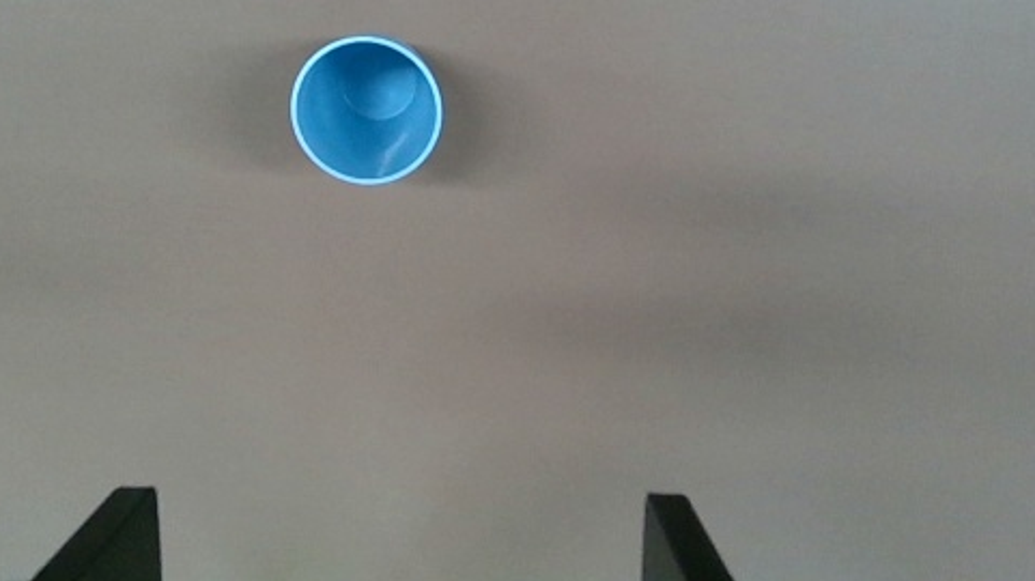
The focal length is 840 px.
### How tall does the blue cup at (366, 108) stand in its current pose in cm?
about 7.6 cm

